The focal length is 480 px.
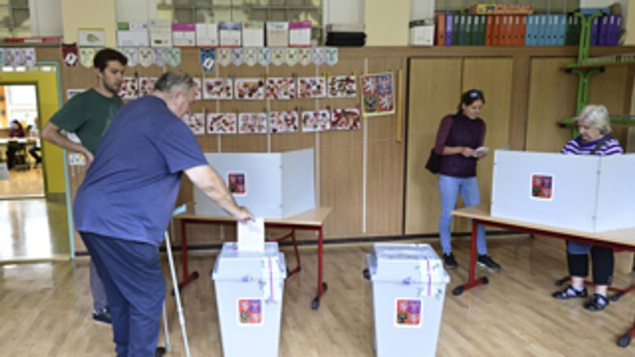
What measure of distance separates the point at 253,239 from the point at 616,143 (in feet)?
7.97

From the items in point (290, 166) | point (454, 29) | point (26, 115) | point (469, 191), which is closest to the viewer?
point (290, 166)

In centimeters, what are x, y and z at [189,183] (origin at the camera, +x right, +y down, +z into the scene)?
(-124, 5, 467)

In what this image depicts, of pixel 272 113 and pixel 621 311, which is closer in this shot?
pixel 621 311

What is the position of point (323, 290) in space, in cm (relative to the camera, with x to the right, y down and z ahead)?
(5, 86, 371)

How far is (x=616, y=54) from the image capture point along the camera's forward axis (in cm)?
500

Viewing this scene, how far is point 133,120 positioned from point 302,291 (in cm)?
214

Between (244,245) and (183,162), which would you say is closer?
(183,162)

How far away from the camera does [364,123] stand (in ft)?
15.9

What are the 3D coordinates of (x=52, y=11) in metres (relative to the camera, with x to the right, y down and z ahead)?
(-2.52, -1.59, 4.58)

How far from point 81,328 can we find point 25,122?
12.3 meters

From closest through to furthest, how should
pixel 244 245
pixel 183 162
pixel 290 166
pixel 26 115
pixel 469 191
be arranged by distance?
1. pixel 183 162
2. pixel 244 245
3. pixel 290 166
4. pixel 469 191
5. pixel 26 115

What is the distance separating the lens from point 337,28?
458cm

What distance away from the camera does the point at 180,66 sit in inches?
176

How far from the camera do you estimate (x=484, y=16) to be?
4820mm

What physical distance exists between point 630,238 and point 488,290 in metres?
1.15

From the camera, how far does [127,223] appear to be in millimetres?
2006

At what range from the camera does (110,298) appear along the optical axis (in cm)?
224

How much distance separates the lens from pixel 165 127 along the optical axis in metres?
2.00

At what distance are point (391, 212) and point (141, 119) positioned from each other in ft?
11.2

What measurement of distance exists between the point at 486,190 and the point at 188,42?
3.34 meters

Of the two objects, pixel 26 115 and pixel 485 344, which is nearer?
pixel 485 344

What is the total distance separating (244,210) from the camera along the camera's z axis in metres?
2.34
